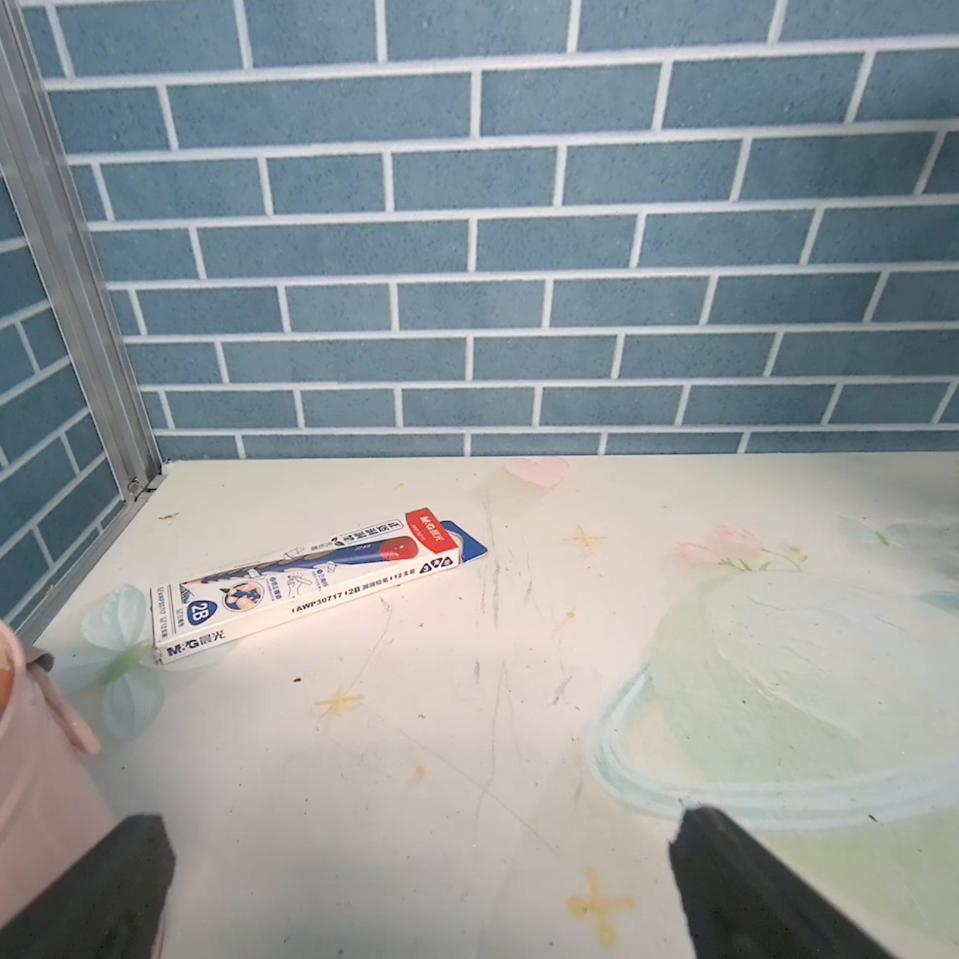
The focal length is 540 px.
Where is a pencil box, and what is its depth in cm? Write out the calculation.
Pixel: (205, 610)
Endpoints: (153, 627), (457, 526)
Size in pixels = √((457 − 153)² + (627 − 526)²) = 320 px
Real size ≈ 19.5 cm
Distance = focal length × real size / size in pixels = 540 × 19.5 / 320 = 32.9 cm
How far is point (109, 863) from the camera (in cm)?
7.9
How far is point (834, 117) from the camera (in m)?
0.349
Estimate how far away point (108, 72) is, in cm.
34.9
